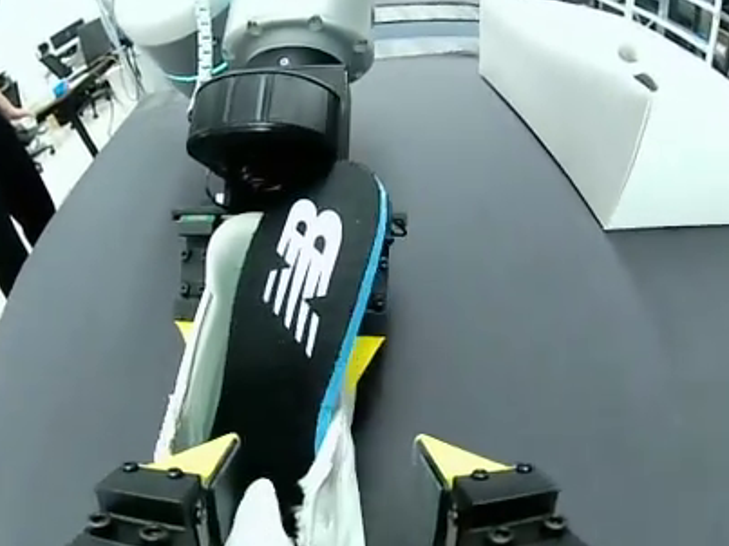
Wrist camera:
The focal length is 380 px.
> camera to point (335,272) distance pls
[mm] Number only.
138
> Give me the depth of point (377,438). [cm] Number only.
20.9
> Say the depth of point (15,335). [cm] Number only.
28.6
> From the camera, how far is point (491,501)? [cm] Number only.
6.7
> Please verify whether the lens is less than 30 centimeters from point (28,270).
Nope.
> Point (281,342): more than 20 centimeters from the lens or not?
Nope.
